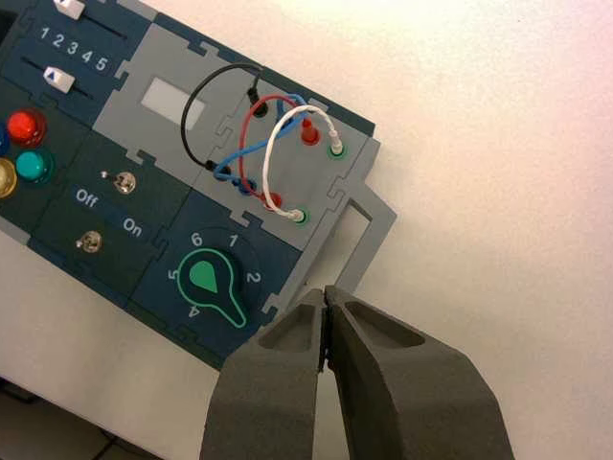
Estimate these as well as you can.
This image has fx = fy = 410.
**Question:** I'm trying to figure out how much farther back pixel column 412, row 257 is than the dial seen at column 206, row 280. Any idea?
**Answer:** 8.2 cm.

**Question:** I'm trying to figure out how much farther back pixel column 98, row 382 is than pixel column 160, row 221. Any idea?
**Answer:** 8.0 cm.

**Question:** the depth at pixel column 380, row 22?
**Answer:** 38.9 cm.

